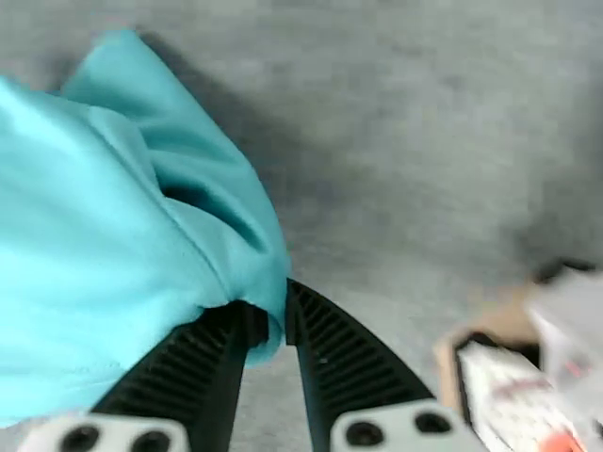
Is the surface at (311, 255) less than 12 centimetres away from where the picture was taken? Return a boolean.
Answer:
False
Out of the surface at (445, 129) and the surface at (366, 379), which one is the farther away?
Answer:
The surface at (445, 129)
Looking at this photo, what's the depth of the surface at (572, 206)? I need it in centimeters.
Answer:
20.3 centimetres
